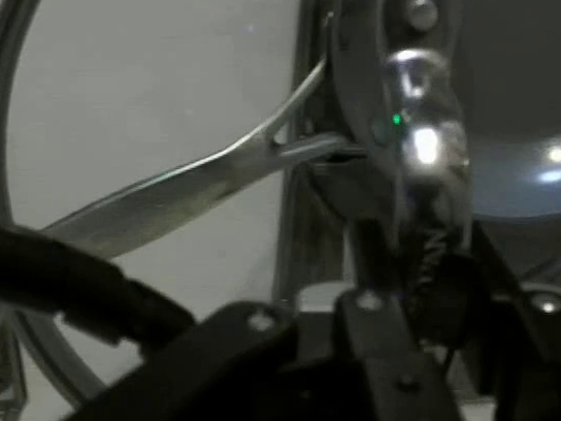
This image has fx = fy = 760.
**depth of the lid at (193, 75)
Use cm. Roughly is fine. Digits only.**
41

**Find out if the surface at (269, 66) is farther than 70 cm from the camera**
no

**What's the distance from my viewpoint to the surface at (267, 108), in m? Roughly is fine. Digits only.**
0.43

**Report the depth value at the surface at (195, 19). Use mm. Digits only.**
395

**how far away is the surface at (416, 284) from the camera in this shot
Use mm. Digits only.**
155

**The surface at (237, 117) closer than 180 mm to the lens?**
no

